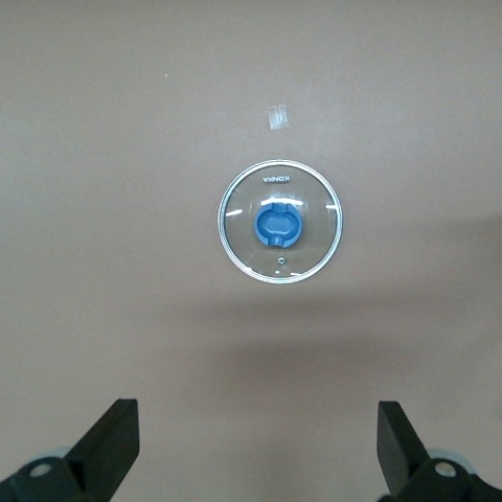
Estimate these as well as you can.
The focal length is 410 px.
What is the distance that the fingertips are from the lid located at column 282, row 220?
Approximately 38.0 centimetres.
